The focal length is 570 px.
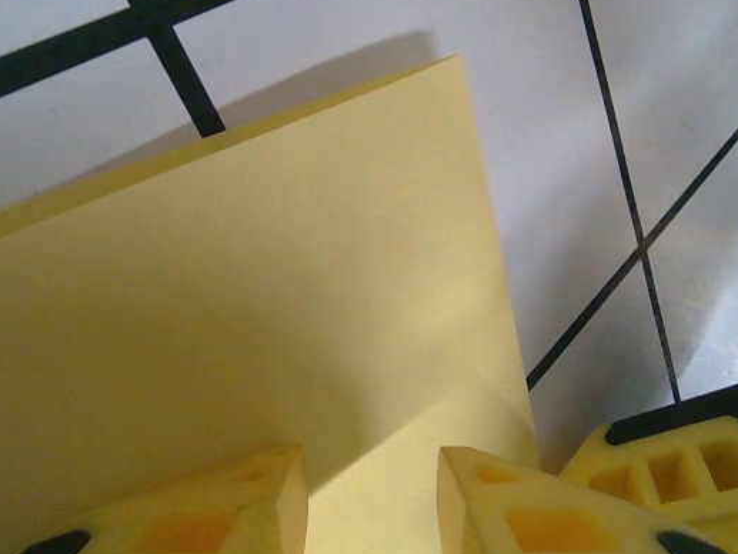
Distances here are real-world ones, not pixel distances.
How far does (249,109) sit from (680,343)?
16.3cm

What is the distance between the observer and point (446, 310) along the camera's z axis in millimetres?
112

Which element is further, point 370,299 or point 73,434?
point 370,299

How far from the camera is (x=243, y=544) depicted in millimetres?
62

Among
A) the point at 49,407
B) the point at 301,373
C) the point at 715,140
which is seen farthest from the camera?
the point at 715,140

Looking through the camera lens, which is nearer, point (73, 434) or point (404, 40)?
point (73, 434)

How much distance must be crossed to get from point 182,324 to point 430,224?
50 mm

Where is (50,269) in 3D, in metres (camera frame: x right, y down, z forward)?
(-0.038, -0.001, 0.066)

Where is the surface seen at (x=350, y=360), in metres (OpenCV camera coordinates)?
(-0.003, 0.014, 0.098)

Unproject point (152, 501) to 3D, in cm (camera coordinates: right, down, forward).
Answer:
(-2.7, 2.8, 7.1)

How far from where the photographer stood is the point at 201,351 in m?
0.080

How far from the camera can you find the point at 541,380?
13.7 cm

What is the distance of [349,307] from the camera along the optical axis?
9.6 centimetres

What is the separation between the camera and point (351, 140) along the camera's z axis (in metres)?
0.092

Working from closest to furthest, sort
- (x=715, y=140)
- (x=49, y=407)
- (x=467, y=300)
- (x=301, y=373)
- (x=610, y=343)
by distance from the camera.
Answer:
(x=49, y=407) < (x=301, y=373) < (x=467, y=300) < (x=610, y=343) < (x=715, y=140)

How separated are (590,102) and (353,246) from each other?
81mm

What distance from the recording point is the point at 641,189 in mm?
159

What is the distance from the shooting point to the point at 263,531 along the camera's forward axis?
2.54 inches

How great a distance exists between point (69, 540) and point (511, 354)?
9.3 centimetres

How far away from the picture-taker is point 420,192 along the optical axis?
0.104 metres

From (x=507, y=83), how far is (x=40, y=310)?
9.7 cm

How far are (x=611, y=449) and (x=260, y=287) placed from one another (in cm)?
9.2

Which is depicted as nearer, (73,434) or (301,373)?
(73,434)
